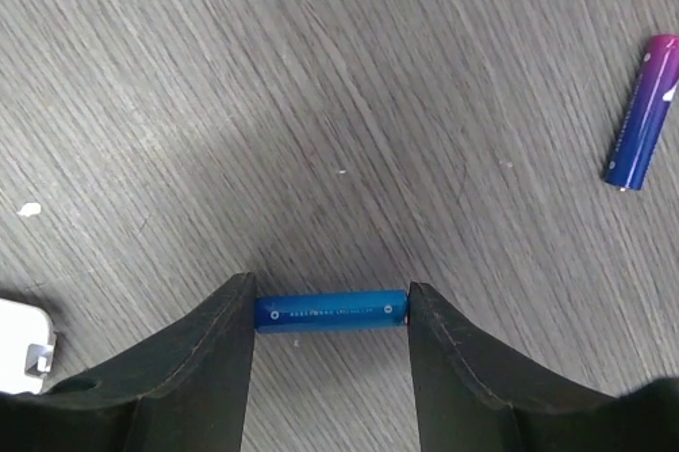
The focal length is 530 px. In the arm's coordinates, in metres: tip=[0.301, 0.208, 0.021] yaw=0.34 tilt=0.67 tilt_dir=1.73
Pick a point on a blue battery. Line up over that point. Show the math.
Blue battery: at (356, 310)
Spot straight below the gripper: (331, 289)
Offset right in the image ≈ 0.006 m
Offset up in the image ≈ -0.004 m
Image right, in the arm's axes = (cos(yaw), sin(yaw)) = (cos(0.34), sin(0.34)) = (0.943, 0.333)
Image up, in the arm's axes = (-sin(yaw), cos(yaw)) = (-0.333, 0.943)
Move = offset right * image right + offset up * image up = 0.006 * (0.943, 0.333) + (-0.004) * (-0.333, 0.943) = (0.007, -0.002) m
New position = tip + move = (0.301, 0.208) + (0.007, -0.002) = (0.308, 0.206) m
Distance to move = sqrt(0.007^2 + (-0.002)^2) = 0.007 m
Already lined up (within 0.02 m)? 0.007 < 0.02, so yes
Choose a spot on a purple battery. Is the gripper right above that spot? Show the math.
Purple battery: at (666, 56)
Spot straight below the gripper: (331, 289)
Offset right in the image ≈ 0.091 m
Offset up in the image ≈ 0.064 m
Image right, in the arm's axes = (cos(yaw), sin(yaw)) = (cos(0.34), sin(0.34)) = (0.943, 0.333)
Image up, in the arm's axes = (-sin(yaw), cos(yaw)) = (-0.333, 0.943)
Move = offset right * image right + offset up * image up = 0.091 * (0.943, 0.333) + 0.064 * (-0.333, 0.943) = (0.065, 0.091) m
New position = tip + move = (0.301, 0.208) + (0.065, 0.091) = (0.366, 0.299) m
Distance to move = sqrt(0.065^2 + 0.091^2) = 0.112 m
Lined up (within 0.02 m)? 0.112 >= 0.02, so no
